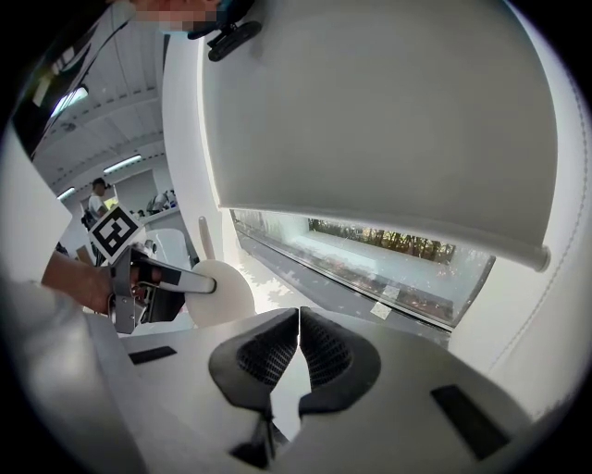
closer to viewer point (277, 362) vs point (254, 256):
point (277, 362)
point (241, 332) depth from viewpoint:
6.3 centimetres
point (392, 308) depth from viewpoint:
29.0 centimetres
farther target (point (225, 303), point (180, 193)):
point (180, 193)
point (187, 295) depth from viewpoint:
16.8 centimetres
